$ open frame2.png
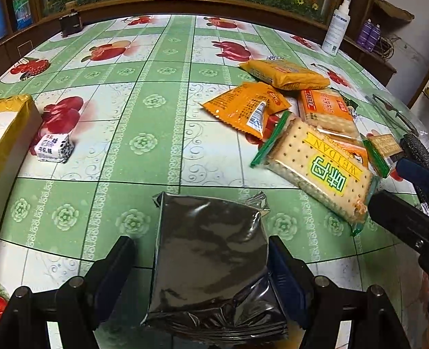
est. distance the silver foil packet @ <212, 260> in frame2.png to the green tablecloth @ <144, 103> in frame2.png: 161 millimetres
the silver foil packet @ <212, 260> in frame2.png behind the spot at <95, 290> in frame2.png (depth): 31 millimetres
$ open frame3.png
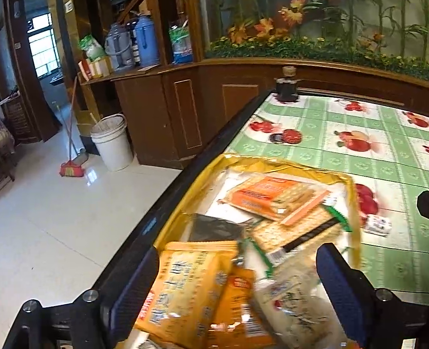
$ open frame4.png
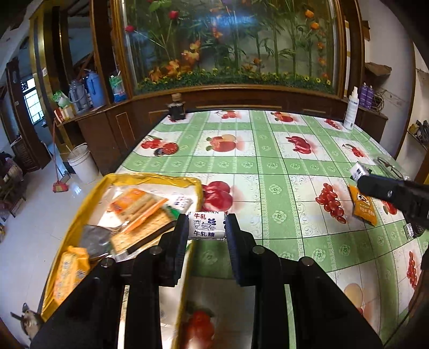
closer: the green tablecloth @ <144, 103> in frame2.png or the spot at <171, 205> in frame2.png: the spot at <171, 205> in frame2.png
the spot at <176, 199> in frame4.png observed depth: 250 millimetres
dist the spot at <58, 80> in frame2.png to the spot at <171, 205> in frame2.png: 261 millimetres
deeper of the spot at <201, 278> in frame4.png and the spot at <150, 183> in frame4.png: the spot at <150, 183> in frame4.png
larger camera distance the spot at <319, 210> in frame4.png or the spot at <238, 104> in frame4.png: the spot at <238, 104> in frame4.png
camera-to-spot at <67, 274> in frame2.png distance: 94 millimetres
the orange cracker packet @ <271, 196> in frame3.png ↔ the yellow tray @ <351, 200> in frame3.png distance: 103 millimetres
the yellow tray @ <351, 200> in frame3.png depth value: 248 millimetres
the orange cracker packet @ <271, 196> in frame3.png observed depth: 241 millimetres
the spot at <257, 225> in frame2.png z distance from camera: 109 millimetres
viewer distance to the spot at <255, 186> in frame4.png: 277 millimetres
